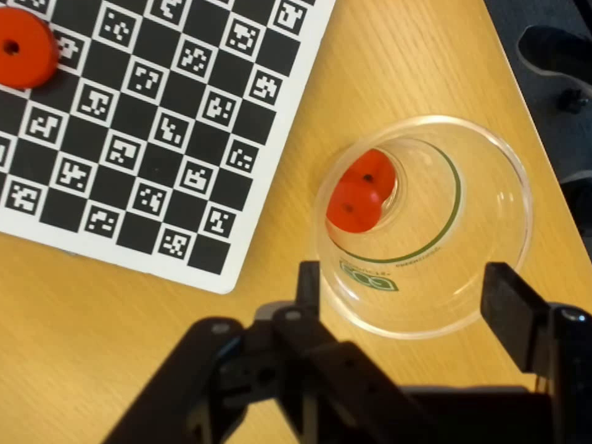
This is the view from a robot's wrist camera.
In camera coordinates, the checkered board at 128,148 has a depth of 25cm.
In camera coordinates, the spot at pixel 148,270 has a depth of 26cm.
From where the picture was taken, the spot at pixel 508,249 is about 19cm away.
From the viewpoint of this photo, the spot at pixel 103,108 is 24cm away.
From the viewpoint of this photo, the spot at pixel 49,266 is 28cm away.
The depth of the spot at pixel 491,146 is 17cm.
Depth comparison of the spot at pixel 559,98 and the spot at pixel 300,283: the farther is the spot at pixel 559,98.
